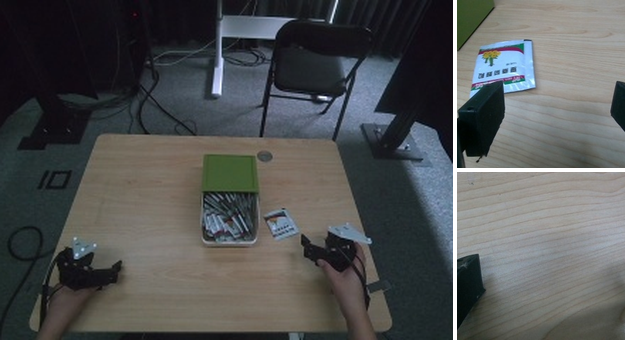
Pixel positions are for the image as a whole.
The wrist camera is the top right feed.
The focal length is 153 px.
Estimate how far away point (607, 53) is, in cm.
18.2
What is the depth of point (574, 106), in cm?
14.3
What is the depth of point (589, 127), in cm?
13.0
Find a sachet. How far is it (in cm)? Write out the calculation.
Pixel: (503, 66)
Edges: (474, 71), (533, 63)
Span in the image = sqrt((533 - 474)**2 + (71 - 63)**2) = 60 px
Actual span ~ 6.7 cm
Distance = focal length * actual span / span in the image = 153 * 6.7 / 60 = 17.1 cm
